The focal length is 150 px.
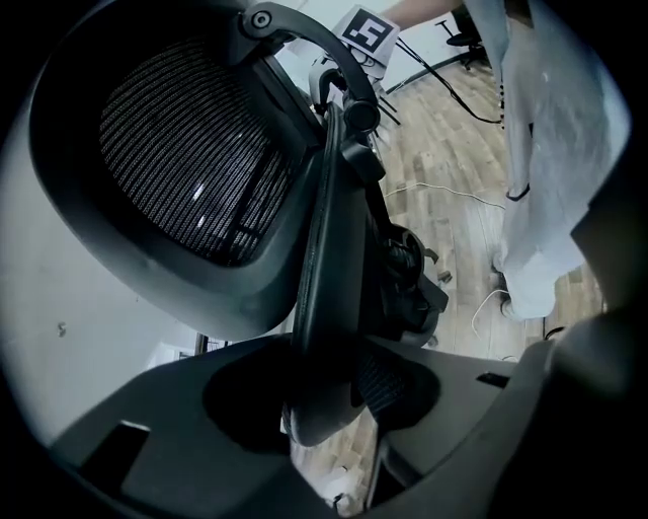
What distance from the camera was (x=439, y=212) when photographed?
0.89 metres

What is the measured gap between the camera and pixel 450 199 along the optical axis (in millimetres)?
844

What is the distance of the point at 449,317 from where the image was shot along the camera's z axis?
67.9cm

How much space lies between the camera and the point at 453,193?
0.83 metres

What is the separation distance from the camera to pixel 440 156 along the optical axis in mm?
952

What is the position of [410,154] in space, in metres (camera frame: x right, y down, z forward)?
(0.845, -1.018, 1.202)

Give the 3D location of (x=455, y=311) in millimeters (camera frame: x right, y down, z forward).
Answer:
(724, 294, 664)

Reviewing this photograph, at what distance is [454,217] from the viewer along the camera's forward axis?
80.2 centimetres

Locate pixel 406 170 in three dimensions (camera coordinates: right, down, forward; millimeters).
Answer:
(763, -814, 1197)

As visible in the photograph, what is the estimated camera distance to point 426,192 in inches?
39.28

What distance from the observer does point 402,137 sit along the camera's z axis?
134.0 centimetres

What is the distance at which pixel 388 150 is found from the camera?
145.5 cm
